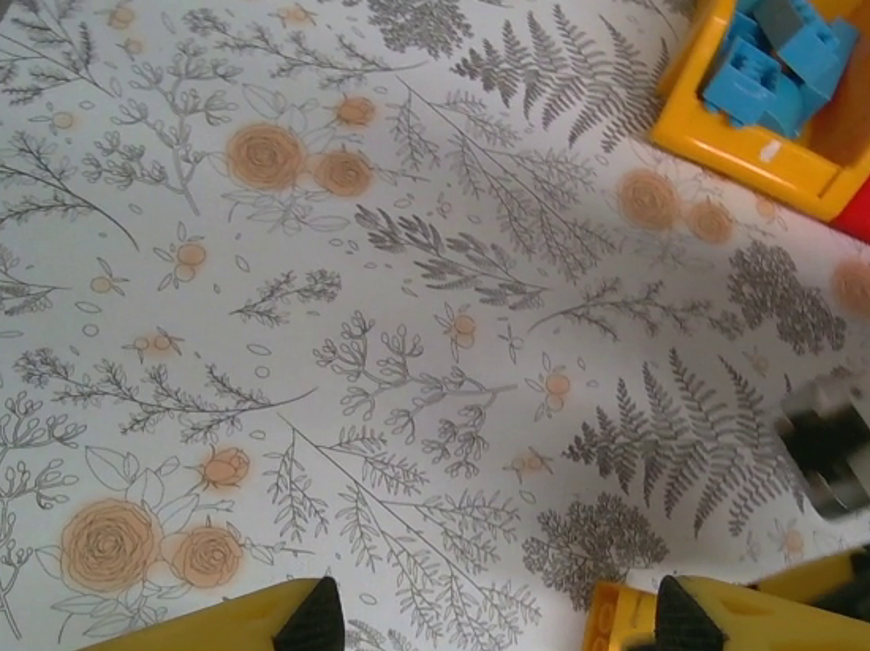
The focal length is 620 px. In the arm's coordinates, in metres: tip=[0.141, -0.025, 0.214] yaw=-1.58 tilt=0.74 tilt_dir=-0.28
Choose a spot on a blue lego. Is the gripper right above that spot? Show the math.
Blue lego: pixel (741, 90)
Going straight down, the gripper lands at: (395, 561)
Offset right in the picture ≈ 0.166 m
Offset up in the picture ≈ 0.232 m
Picture right, in the arm's axes = (cos(yaw), sin(yaw)) = (cos(-1.58), sin(-1.58)) = (-0.009, -1.000)
Picture up, in the arm's axes = (-sin(yaw), cos(yaw)) = (1.000, -0.009)
Move = offset right × picture right + offset up × picture up = 0.166 × (-0.009, -1.000) + 0.232 × (1.000, -0.009) = (0.231, -0.168) m
Target = tip + move = (0.141, -0.025) + (0.231, -0.168) = (0.372, -0.193) m
Length of the move = √(0.231² + (-0.168)²) = 0.286 m
Lined up (within 0.02 m)? 0.286 ≥ 0.02, so no
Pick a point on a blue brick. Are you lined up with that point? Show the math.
Blue brick: pixel (804, 40)
Going straight down, the gripper lands at: (395, 561)
Offset right in the picture ≈ 0.218 m
Offset up in the picture ≈ 0.281 m
Picture right, in the arm's axes = (cos(yaw), sin(yaw)) = (cos(-1.58), sin(-1.58)) = (-0.009, -1.000)
Picture up, in the arm's axes = (-sin(yaw), cos(yaw)) = (1.000, -0.009)
Move = offset right × picture right + offset up × picture up = 0.218 × (-0.009, -1.000) + 0.281 × (1.000, -0.009) = (0.279, -0.221) m
Target = tip + move = (0.141, -0.025) + (0.279, -0.221) = (0.420, -0.246) m
Length of the move = √(0.279² + (-0.221)²) = 0.356 m
Lined up (within 0.02 m)? 0.356 ≥ 0.02, so no
